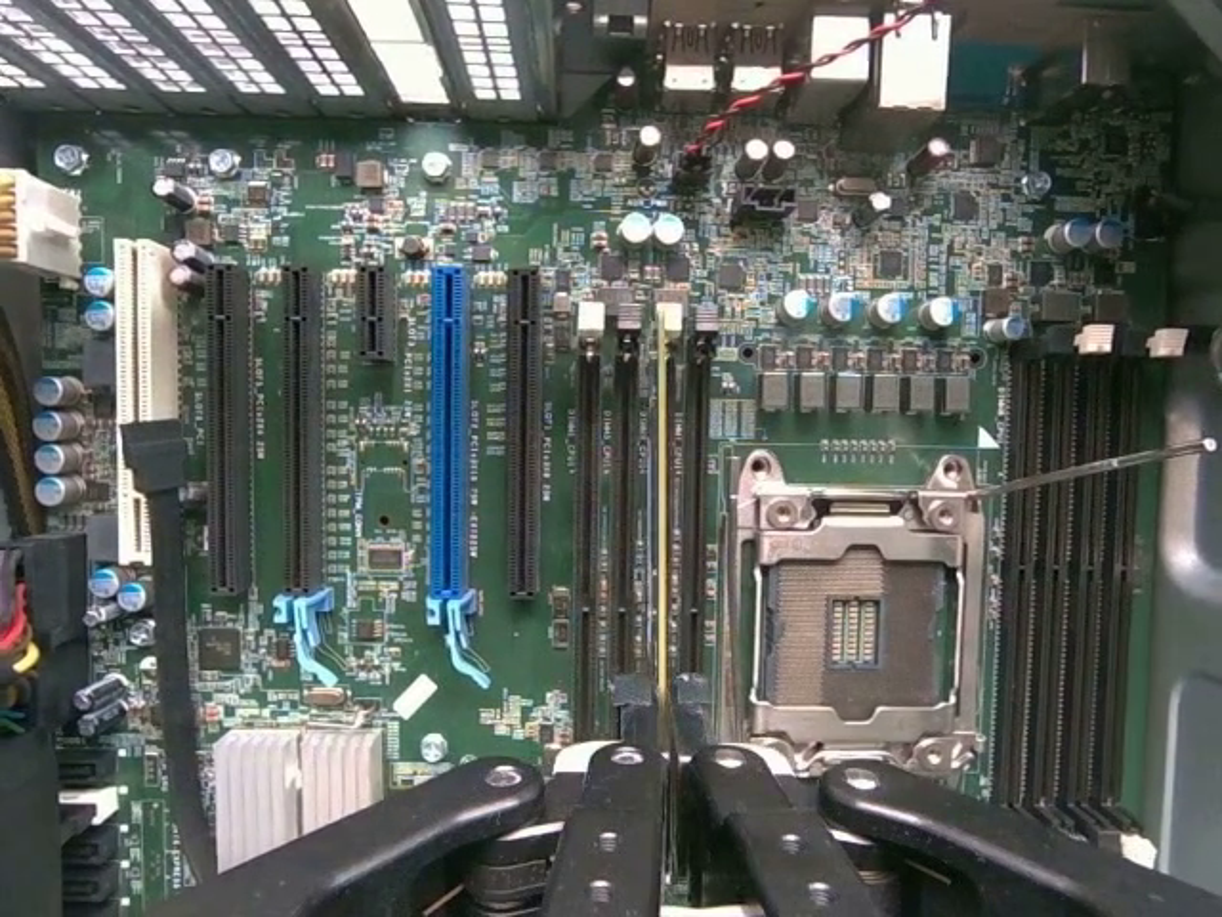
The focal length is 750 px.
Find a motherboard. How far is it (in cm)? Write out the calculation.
Location: (569, 428)
Edges: (50, 516), (1154, 504)
Apparent size = sqrt((1154 - 50)^2 + (516 - 504)^2) = 1104 px
True size: about 32.2 cm
Distance = focal length * true size / apparent size = 750 * 32.2 / 1104 = 21.9 cm
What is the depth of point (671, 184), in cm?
21.3
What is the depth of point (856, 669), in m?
0.219
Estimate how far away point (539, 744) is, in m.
0.220
